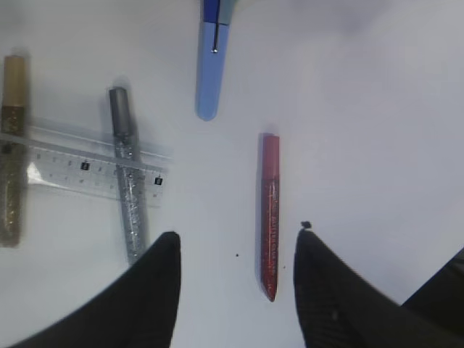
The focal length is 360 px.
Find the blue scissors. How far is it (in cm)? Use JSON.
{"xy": [218, 11], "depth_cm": 25.6}
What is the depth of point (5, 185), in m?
0.245
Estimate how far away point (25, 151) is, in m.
0.246
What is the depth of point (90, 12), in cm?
24.8
